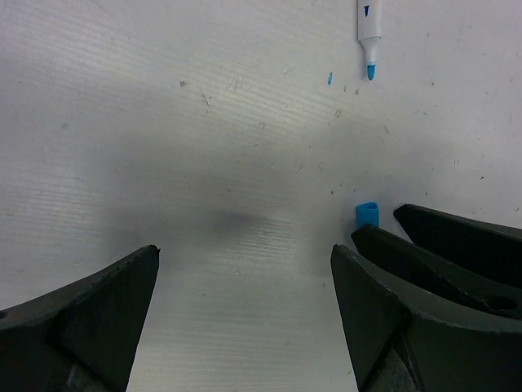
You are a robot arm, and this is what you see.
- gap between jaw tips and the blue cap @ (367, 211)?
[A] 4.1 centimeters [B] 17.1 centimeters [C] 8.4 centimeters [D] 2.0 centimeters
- C
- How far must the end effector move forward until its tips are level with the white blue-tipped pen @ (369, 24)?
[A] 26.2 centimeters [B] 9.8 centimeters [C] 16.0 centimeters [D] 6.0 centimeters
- B
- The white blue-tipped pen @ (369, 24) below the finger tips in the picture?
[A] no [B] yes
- A
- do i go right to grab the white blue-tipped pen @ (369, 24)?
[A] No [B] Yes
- B
